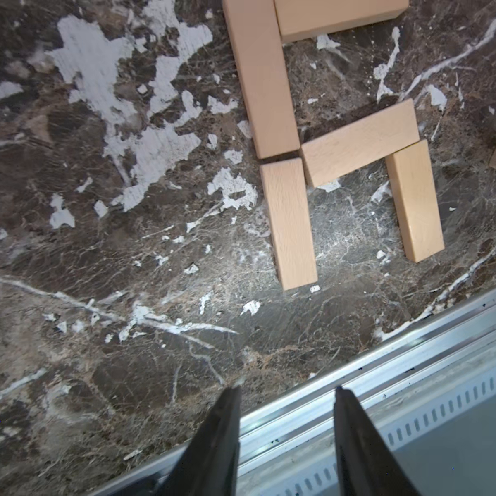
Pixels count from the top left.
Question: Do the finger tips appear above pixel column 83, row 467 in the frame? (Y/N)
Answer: Y

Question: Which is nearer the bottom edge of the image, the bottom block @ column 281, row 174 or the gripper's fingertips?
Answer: the gripper's fingertips

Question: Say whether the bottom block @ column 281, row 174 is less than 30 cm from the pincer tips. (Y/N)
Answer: Y

